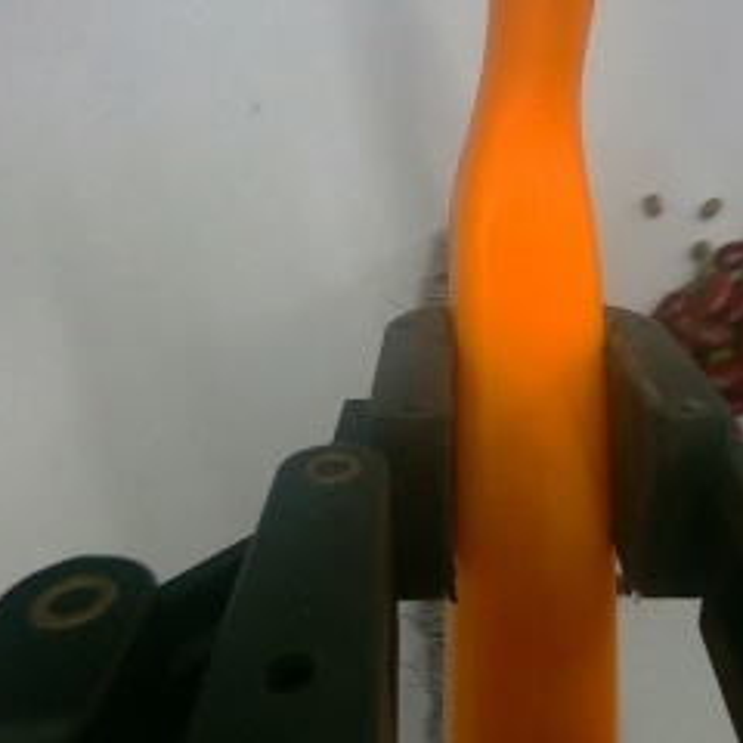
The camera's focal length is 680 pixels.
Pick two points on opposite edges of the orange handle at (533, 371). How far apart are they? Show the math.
Physical size ~ 2.0 cm
Endpoints: (456, 371), (602, 371)
Apparent size = 602 - 456 = 146 px
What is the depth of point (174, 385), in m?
0.163
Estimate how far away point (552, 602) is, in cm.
8.5
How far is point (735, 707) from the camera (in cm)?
7.0
